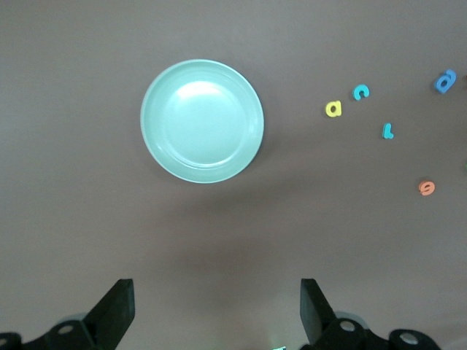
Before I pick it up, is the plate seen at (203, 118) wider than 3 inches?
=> yes
